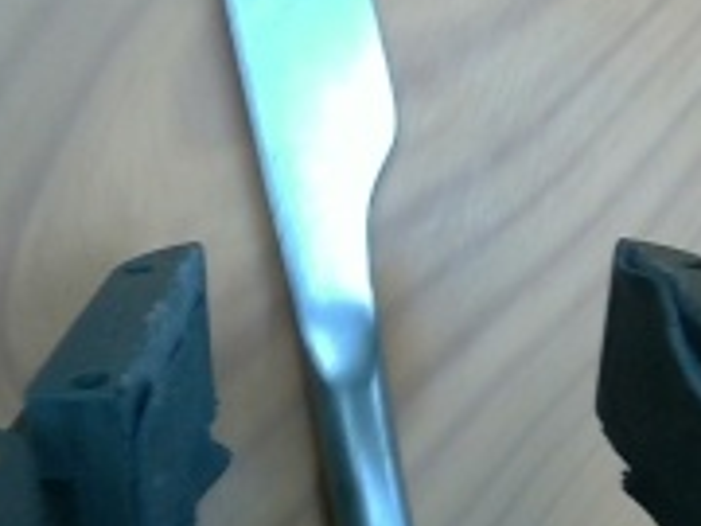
- Estimate the distance from the camera to the spot at pixel (x=699, y=274). Use inches.
= 3.7
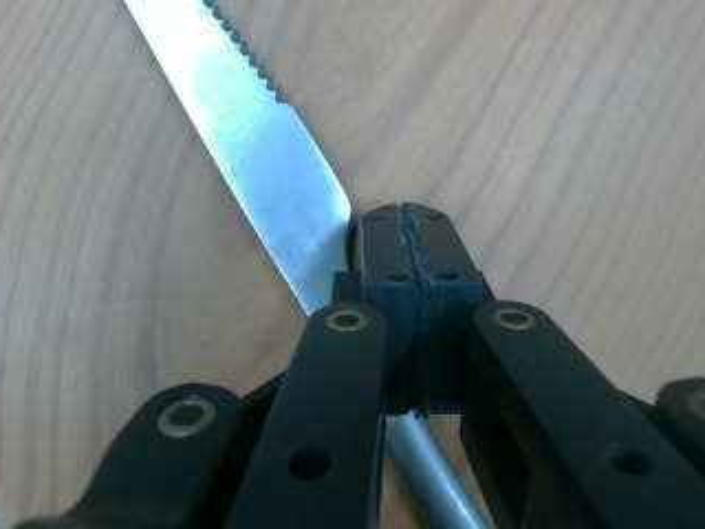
- Estimate the distance from the camera to the spot at pixel (x=168, y=254). Use inches.
= 4.3
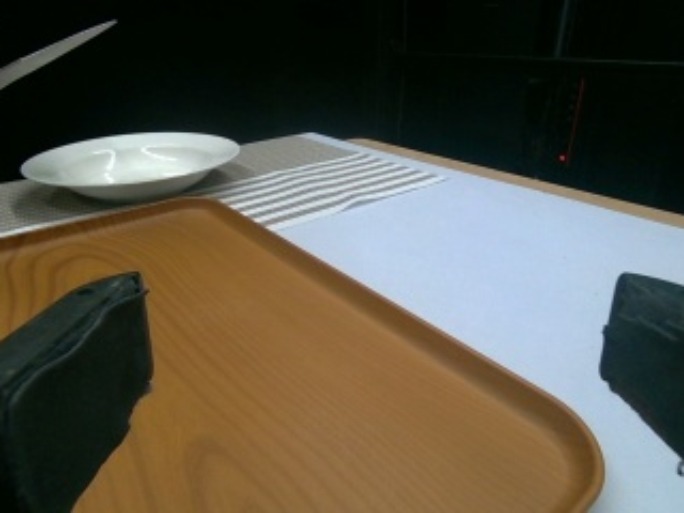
- Estimate the distance from the camera to the spot at pixel (x=92, y=174). Use inches.
= 20.1
